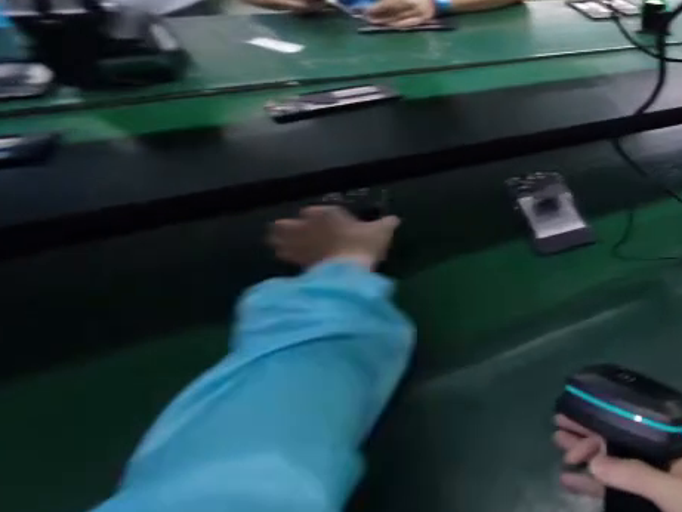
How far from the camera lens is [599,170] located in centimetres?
56.8

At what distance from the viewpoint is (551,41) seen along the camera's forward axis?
1031 millimetres

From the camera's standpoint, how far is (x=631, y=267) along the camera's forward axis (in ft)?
1.52

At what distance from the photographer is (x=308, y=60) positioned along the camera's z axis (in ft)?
3.18

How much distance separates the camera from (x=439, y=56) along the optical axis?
896 mm

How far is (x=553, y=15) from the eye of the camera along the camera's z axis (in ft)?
3.44

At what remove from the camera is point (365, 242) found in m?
0.55
